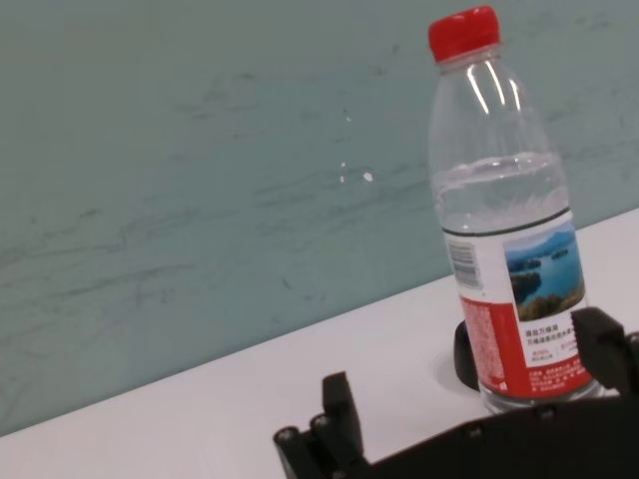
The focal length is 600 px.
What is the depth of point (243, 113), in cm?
53.4
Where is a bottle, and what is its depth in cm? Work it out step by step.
Location: (497, 180)
Edges: (440, 220), (567, 195)
Apparent size = sqrt((567 - 440)^2 + (220 - 195)^2) = 129 px
Physical size ≈ 6.1 cm
Distance = focal length * physical size / apparent size = 600 * 6.1 / 129 = 28.4 cm
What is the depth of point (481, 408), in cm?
37.4
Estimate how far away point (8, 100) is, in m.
0.48
